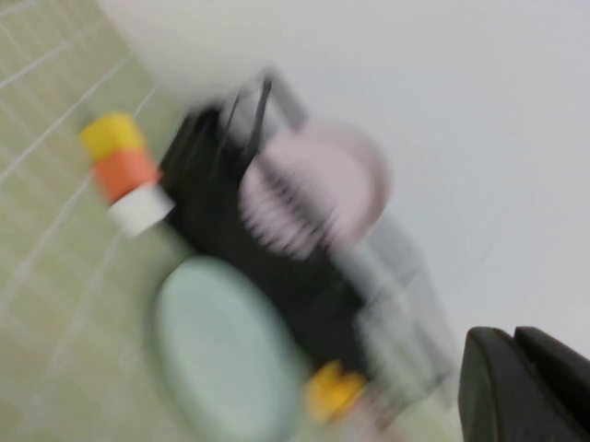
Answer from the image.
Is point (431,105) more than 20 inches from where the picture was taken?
Yes
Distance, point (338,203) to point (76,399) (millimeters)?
449
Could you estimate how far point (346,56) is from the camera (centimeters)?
74
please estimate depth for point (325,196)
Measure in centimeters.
73
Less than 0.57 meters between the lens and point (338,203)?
No
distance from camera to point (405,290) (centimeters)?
92
